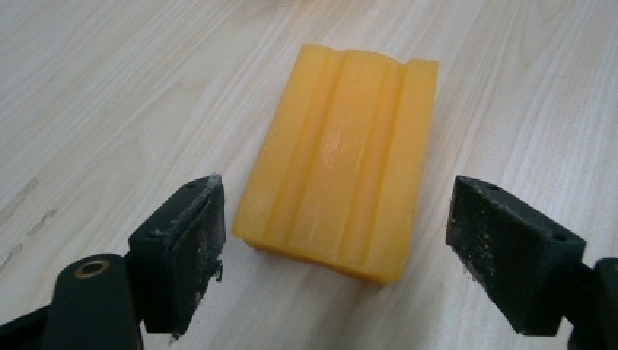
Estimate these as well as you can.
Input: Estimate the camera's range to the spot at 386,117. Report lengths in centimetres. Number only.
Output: 14.4
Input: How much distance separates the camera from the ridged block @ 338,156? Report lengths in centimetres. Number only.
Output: 13.8
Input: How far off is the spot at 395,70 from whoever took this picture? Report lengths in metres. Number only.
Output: 0.155
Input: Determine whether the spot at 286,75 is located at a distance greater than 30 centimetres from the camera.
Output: No.
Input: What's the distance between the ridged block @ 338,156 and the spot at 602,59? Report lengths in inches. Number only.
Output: 6.7
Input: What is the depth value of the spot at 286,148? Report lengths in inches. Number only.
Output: 5.6
